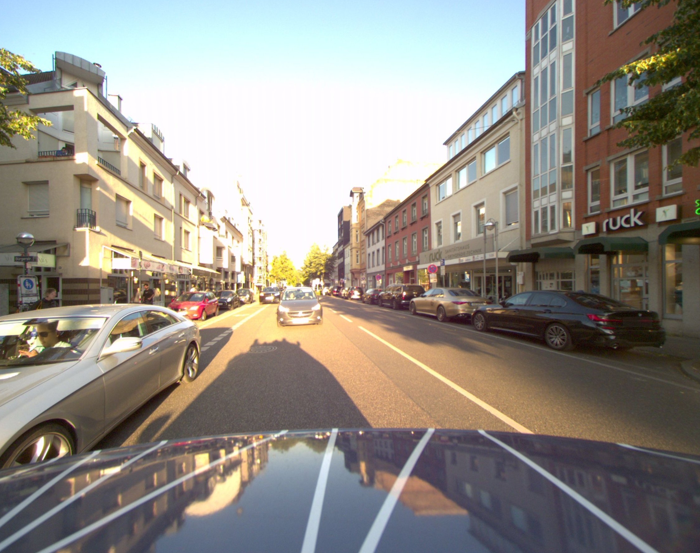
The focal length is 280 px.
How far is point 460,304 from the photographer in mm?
11389

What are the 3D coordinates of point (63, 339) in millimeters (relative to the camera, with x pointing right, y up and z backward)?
(-3026, -670, -2825)

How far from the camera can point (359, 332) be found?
9611mm

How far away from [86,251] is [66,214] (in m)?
1.93

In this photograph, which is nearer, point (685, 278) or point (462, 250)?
point (685, 278)

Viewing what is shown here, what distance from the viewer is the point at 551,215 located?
39.5 ft

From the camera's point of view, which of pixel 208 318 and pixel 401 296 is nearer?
pixel 208 318

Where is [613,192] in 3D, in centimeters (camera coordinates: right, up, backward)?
(890, 284, -1026)

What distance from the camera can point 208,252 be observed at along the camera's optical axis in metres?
27.6

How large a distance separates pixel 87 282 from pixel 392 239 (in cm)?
2674

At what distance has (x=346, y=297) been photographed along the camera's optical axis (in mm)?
36171

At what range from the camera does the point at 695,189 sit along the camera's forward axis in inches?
322

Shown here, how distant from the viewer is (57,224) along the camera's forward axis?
12.2 m

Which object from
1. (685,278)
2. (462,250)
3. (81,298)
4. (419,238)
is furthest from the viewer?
(419,238)

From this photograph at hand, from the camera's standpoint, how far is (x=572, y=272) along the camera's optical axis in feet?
38.1

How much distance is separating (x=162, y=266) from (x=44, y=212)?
542cm

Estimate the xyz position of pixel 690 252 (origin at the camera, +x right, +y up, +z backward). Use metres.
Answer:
(9.15, 0.63, -8.20)

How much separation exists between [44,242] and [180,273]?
23.8ft

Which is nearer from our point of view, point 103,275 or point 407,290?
point 103,275

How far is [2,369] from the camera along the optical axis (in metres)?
3.06

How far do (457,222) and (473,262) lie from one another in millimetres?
5203

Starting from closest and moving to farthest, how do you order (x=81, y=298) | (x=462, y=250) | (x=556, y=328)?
1. (x=556, y=328)
2. (x=81, y=298)
3. (x=462, y=250)

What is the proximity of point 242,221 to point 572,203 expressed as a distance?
46697mm
